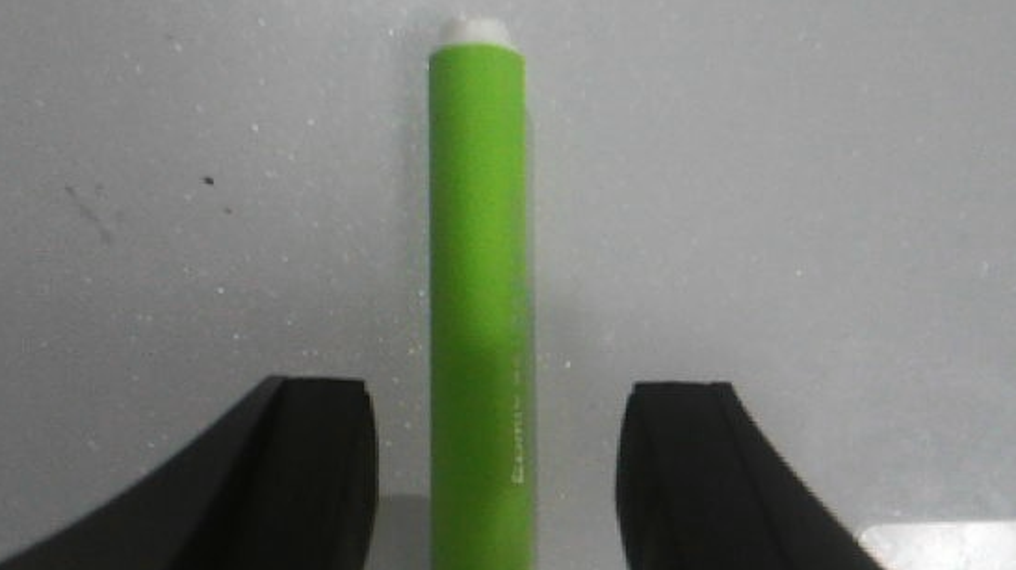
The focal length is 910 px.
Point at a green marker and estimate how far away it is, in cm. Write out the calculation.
Pixel: (481, 301)
Opposite edges: (432, 348), (532, 347)
Size in the image = √((532 − 432)² + (348 − 347)²) = 100 px
Actual size ≈ 1.5 cm
Depth = focal length × actual size ÷ size in the image = 910 × 1.5 ÷ 100 = 13.7 cm
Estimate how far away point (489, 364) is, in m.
0.137
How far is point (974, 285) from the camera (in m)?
0.149
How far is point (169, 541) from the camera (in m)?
0.077
